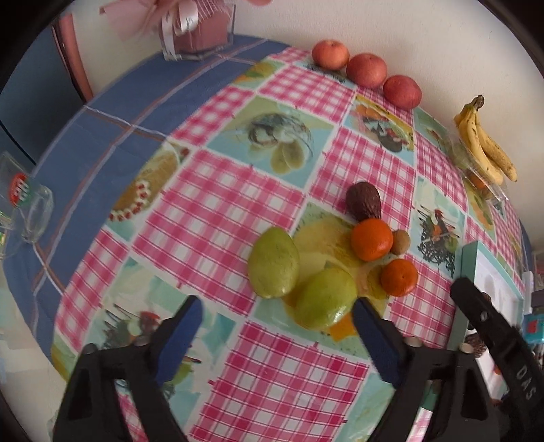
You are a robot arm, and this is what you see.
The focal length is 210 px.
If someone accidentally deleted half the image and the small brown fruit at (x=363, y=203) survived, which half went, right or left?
left
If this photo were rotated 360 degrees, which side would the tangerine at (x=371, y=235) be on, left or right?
right
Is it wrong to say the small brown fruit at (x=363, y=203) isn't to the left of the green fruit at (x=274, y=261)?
no
